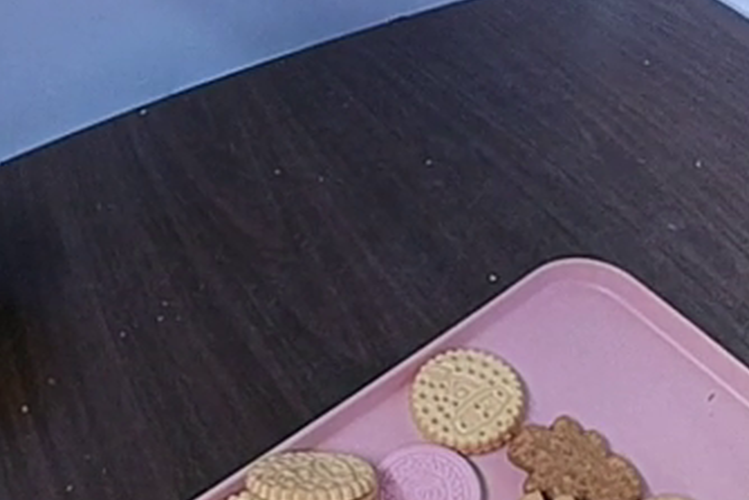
> how far is the round golden cookie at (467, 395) from the camera along each axis (x right, y down, z forward)? give three numbers in cm.
[4.4, 5.3, 31.0]
